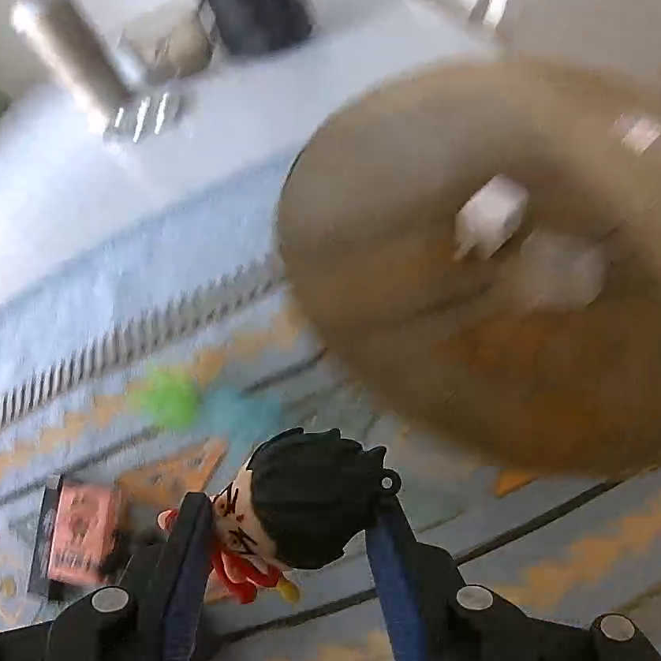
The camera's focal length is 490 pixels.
Determine whether the black-haired doll is narrower than 0.6 inches. Write 1 for yes and 0 for no.
0
